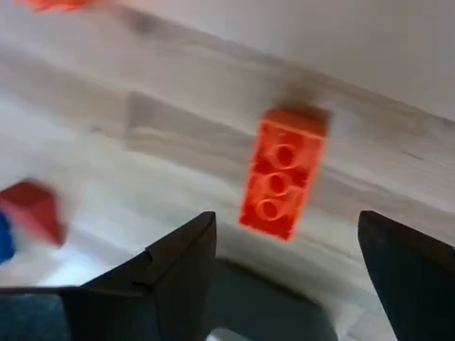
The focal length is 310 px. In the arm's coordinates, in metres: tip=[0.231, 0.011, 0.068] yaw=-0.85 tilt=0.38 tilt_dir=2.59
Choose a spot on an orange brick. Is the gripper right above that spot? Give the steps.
Orange brick: pixel (280, 175)
Spot straight below the gripper: (312, 178)
Gap right in the image ≈ -0.016 m
Gap up in the image ≈ -0.001 m
Image right, in the arm's axes = (cos(yaw), sin(yaw)) = (cos(-0.85), sin(-0.85)) = (0.660, -0.751)
Image up, in the arm's axes = (-sin(yaw), cos(yaw)) = (0.751, 0.660)
Move = gap right · image right + gap up · image up = -0.016 · (0.660, -0.751) + (-0.001) · (0.751, 0.660) = (-0.011, 0.011) m
Goal = tip + move = (0.231, 0.011) + (-0.011, 0.011) = (0.220, 0.022) m
Distance to move = √((-0.011)² + 0.011²) = 0.016 m
Lined up (within 0.02 m)? 0.016 < 0.02, so yes
